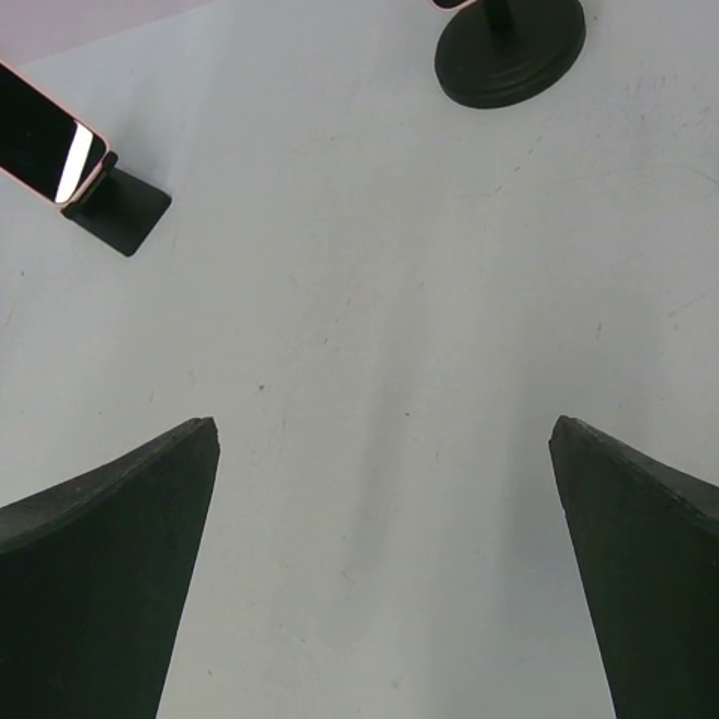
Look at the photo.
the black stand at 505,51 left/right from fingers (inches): 3 right
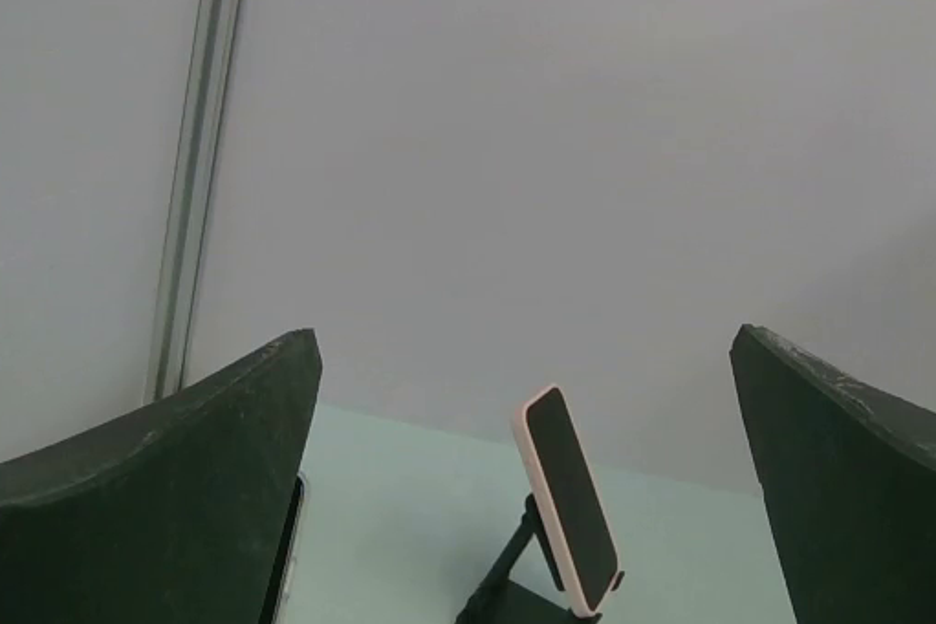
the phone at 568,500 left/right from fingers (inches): 1 right
